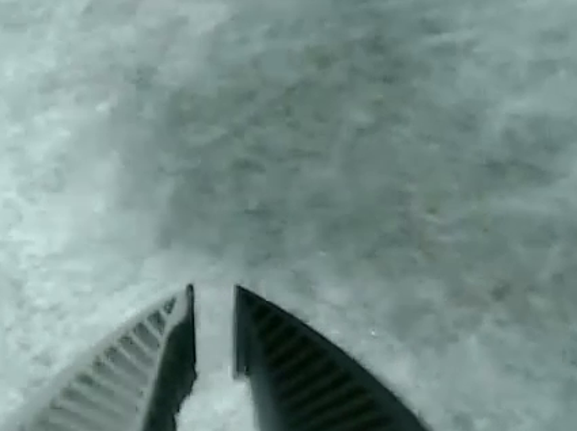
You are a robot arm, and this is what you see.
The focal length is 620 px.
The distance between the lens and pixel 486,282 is 11.9 centimeters.
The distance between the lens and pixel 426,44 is 11.2 centimeters.
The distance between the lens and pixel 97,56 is 11.7 centimeters.
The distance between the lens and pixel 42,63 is 11.8 centimeters.
